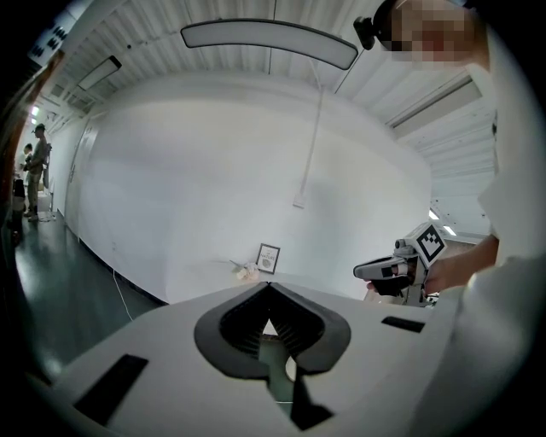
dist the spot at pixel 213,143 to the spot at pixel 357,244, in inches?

60.4 in

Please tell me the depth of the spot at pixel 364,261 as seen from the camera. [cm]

105.8 cm

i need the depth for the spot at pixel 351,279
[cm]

105.1 cm

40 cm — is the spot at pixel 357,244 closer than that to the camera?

no

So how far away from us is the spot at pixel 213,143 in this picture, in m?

0.936 m

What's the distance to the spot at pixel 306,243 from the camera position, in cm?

100.7 cm

